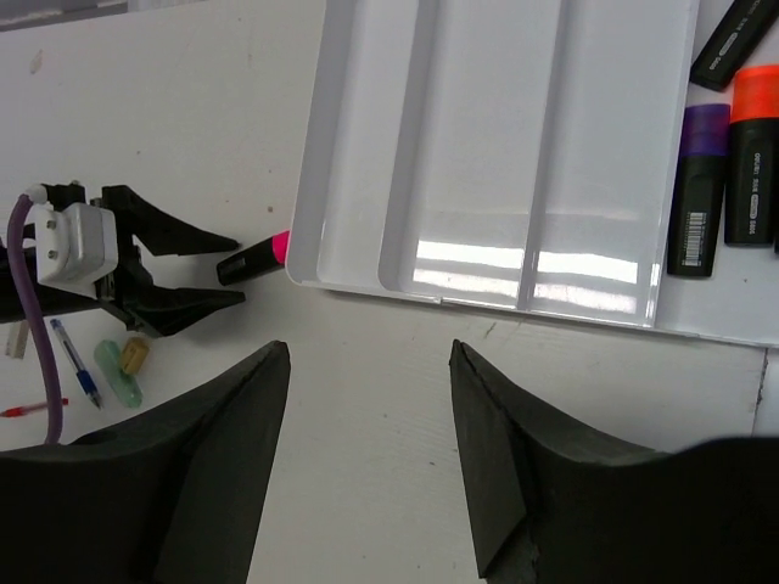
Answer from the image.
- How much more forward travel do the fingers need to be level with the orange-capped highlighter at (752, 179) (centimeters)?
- Looks like 15.0 centimeters.
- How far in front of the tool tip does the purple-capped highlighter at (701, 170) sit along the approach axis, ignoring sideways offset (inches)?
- About 6.4 inches along the axis.
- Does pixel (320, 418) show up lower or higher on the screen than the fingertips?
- In the photo, pixel (320, 418) appears lower than the fingertips.
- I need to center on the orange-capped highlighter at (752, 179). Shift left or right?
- right
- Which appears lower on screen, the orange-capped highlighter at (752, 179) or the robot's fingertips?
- In the frame, the robot's fingertips appear lower than the orange-capped highlighter at (752, 179).
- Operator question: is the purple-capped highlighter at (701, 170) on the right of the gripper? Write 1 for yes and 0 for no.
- 1
